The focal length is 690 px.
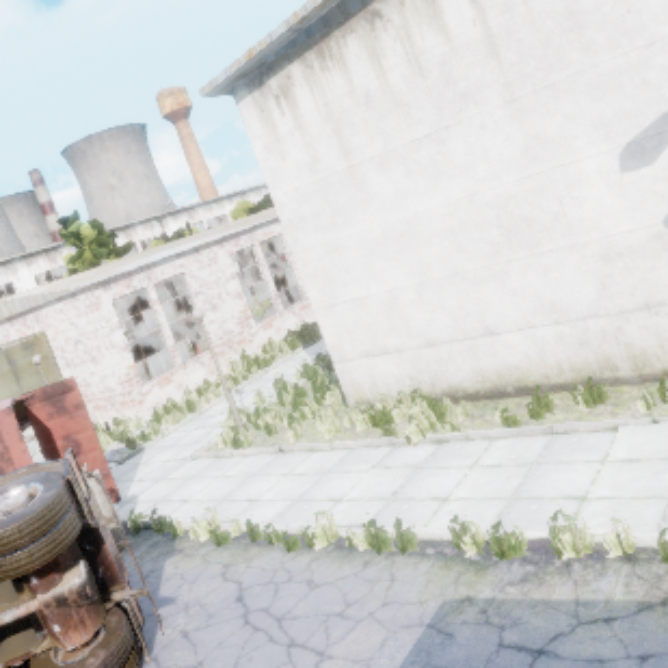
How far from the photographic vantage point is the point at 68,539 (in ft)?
26.5

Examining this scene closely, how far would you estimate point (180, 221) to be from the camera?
70810mm

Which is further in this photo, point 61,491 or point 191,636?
point 191,636

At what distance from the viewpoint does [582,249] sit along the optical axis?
12.3 meters

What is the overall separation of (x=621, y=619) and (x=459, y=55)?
904cm

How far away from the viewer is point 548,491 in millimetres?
10143

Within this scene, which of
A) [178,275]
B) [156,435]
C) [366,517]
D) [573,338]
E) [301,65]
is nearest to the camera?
[366,517]

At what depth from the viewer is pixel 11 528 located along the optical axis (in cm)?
760

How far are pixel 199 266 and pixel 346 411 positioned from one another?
1296cm

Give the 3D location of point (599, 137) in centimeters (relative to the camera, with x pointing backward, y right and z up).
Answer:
(-1152, 423, 324)

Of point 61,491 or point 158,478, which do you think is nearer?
point 61,491

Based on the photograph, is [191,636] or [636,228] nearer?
[191,636]

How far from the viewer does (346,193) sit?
14.3 meters

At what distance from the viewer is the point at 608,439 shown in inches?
435

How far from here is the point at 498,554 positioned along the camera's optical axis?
8881 millimetres

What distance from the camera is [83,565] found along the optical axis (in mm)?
8602

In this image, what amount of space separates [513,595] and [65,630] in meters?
5.33

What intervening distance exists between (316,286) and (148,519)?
609 cm

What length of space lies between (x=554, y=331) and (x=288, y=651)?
7.46 m

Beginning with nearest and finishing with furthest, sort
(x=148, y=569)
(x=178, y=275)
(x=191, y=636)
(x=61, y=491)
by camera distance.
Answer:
(x=61, y=491) < (x=191, y=636) < (x=148, y=569) < (x=178, y=275)

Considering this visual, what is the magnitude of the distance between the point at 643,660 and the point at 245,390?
1701 cm

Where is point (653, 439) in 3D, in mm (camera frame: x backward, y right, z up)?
(-10501, 4372, -1396)

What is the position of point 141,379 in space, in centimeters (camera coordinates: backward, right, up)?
(-2495, -714, -158)
